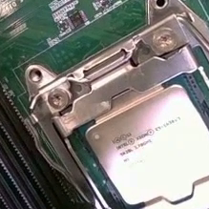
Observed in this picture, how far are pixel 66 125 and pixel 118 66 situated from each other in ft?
0.104

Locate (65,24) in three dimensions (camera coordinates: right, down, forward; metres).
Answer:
(-0.016, -0.032, 0.150)

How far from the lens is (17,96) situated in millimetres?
160

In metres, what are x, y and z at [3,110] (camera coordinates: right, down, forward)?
(-0.044, 0.002, 0.159)

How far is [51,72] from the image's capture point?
0.508ft

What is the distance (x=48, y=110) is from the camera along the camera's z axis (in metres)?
0.155

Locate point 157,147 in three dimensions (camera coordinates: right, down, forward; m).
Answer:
(0.020, 0.017, 0.152)

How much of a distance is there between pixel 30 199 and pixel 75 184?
0.023 metres

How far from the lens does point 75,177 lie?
0.164 m

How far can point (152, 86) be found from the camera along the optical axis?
146 millimetres

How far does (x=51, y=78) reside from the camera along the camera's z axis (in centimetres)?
15.5

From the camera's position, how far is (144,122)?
150 millimetres

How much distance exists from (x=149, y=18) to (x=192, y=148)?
0.171 feet

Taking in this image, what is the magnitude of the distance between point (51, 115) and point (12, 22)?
41mm

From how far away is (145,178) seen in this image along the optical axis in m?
0.156

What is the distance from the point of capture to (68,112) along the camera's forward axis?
154mm
